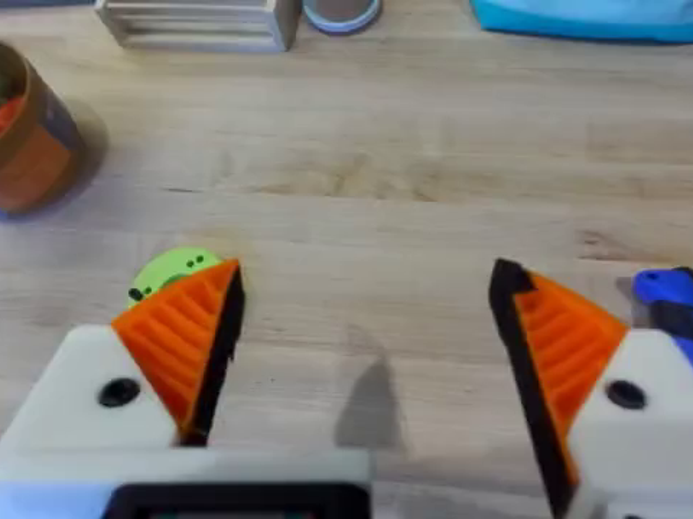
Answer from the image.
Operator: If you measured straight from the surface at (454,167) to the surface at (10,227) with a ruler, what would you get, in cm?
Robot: Approximately 41.1cm
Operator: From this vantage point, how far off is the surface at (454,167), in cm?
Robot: Approximately 46.4cm
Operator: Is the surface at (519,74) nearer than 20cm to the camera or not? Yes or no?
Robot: No
